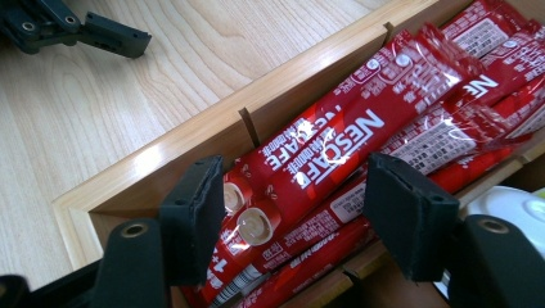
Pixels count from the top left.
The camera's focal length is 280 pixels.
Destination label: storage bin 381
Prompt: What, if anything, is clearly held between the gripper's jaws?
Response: Nothing is clearly held

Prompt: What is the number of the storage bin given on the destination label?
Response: Bin 381

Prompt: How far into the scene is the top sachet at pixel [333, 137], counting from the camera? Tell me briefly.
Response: The camera is separated from the top sachet at pixel [333, 137] by 0.107 metres.

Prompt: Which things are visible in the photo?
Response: The photo shows red Nescafé sachets in a wooden box, black gripper parts, a light wooden surface and part of a white object.

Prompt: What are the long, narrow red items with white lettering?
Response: Nescafé sachets

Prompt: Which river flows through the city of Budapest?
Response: The Danube

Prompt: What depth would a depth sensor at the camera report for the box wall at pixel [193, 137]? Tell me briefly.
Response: The box wall at pixel [193, 137] appears at a camera distance of 0.106 metres.

